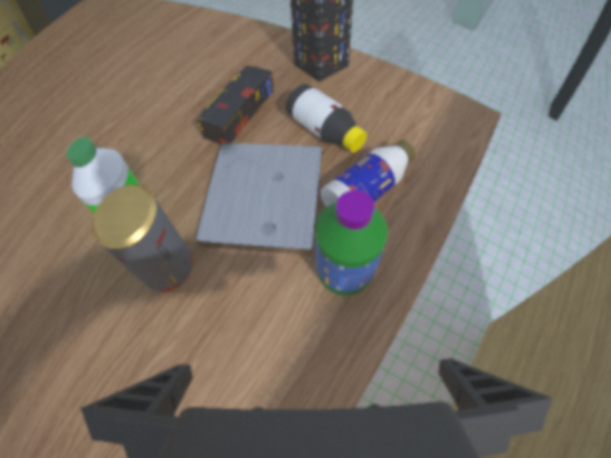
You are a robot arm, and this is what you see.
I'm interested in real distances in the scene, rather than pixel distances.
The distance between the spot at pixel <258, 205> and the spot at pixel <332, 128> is 131 millimetres.
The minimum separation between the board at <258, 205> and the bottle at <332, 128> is 10 millimetres.
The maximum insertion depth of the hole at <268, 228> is 9 millimetres.
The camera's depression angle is 62 deg.
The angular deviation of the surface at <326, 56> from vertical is 0 deg.
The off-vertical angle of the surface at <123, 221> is 90 deg.
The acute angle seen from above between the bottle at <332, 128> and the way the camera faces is 40 deg.
